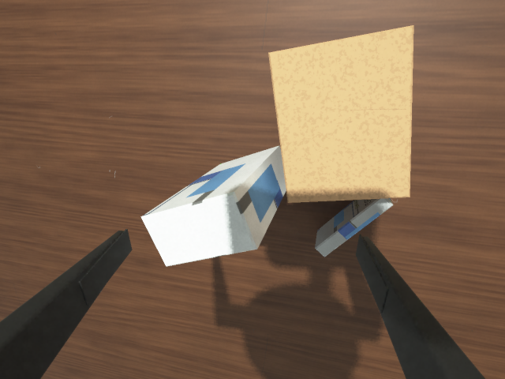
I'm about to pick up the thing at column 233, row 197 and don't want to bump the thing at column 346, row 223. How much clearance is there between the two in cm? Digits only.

3.9

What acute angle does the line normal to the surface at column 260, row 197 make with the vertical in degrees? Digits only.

90

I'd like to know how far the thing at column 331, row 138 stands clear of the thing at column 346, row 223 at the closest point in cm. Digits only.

0.8

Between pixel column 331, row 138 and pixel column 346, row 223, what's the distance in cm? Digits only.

6.2

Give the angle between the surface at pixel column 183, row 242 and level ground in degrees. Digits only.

0

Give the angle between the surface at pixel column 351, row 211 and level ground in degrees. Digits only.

90

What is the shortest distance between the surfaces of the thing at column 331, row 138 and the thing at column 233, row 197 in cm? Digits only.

0.7

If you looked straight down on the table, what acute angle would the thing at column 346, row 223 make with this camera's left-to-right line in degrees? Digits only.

50

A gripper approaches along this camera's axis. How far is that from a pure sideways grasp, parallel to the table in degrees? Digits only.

64

